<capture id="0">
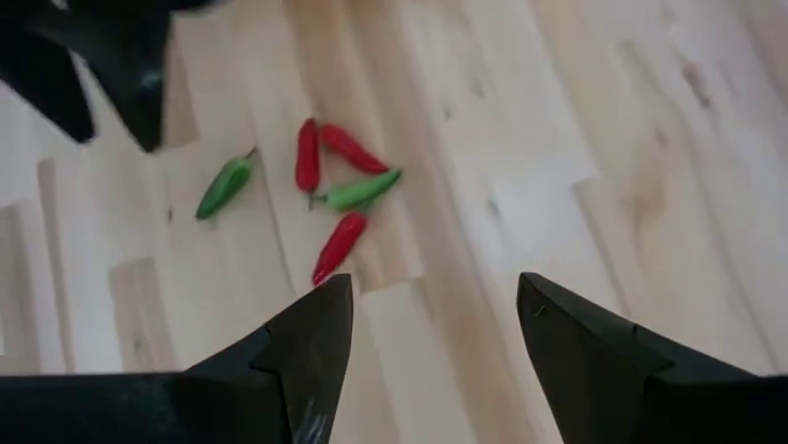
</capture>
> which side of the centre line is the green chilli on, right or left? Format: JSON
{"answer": "left"}
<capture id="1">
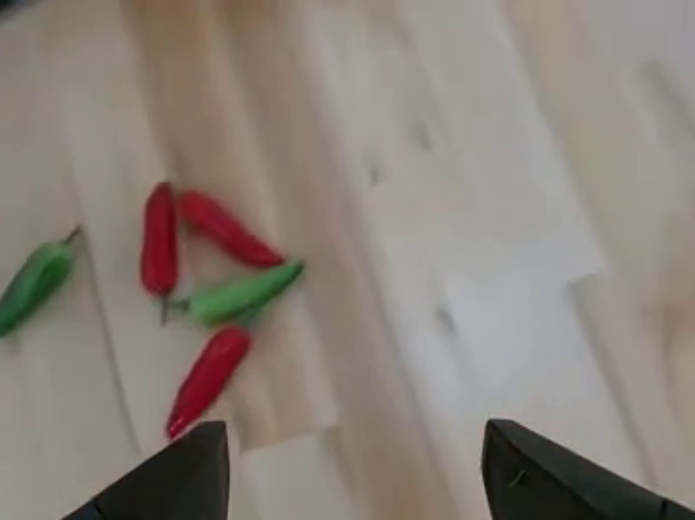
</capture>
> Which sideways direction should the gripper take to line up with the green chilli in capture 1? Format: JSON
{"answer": "left"}
